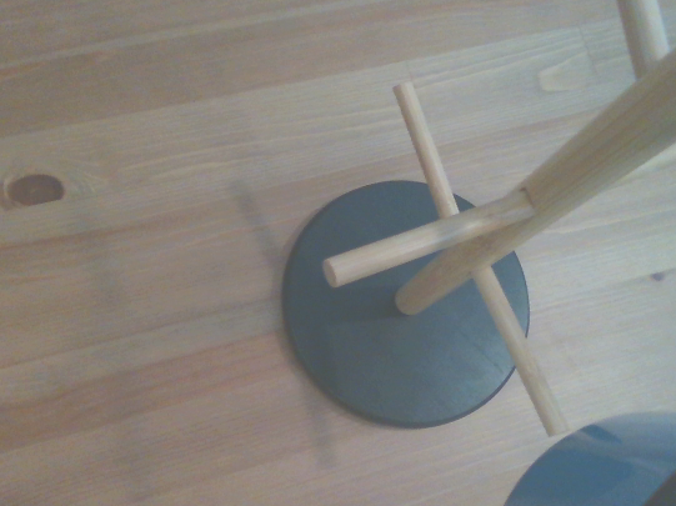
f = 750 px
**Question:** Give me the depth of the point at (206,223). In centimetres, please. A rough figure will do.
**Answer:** Approximately 48 centimetres.

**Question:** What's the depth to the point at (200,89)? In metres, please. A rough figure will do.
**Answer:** Approximately 0.50 metres.

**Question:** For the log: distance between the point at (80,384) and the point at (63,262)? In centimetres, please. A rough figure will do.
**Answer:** Approximately 7 centimetres.

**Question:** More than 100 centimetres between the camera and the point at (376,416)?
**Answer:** No.

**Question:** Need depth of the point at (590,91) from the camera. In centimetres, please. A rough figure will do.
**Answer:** Approximately 53 centimetres.

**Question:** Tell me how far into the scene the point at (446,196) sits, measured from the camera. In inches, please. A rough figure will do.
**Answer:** Approximately 14 inches.

